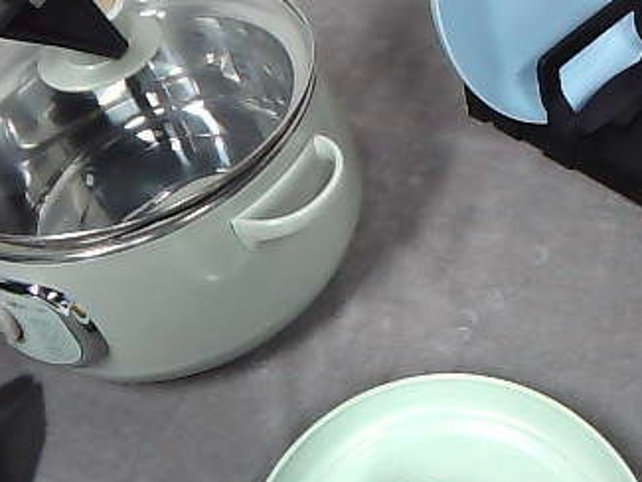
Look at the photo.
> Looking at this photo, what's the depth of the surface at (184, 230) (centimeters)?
It's 44.9 centimeters away.
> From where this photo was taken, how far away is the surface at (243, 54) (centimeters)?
About 58.3 centimeters from the camera.
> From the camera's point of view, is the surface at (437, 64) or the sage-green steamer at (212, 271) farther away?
The surface at (437, 64) is farther.
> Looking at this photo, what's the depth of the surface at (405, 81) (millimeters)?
About 686 millimeters.
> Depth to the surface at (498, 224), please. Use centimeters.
It's roughly 57.3 centimeters from the lens.
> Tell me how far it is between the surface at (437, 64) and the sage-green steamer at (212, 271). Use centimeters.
30.8 centimeters or so.
